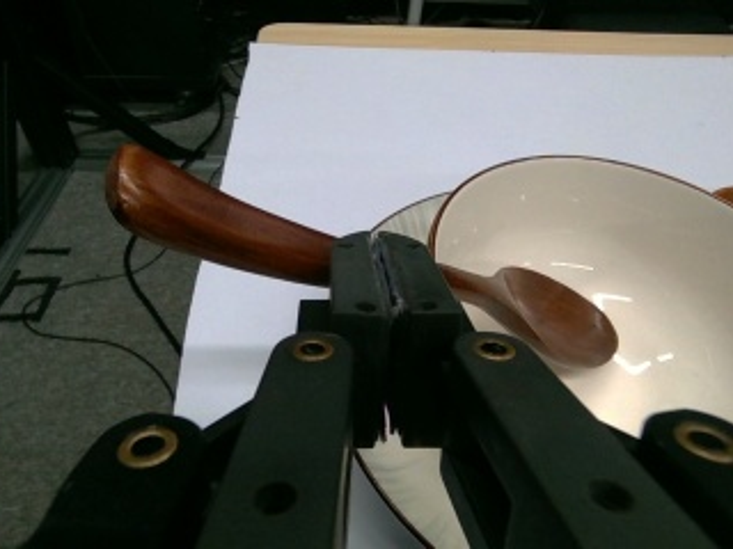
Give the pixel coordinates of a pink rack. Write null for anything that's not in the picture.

null

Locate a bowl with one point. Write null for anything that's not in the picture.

(681,284)

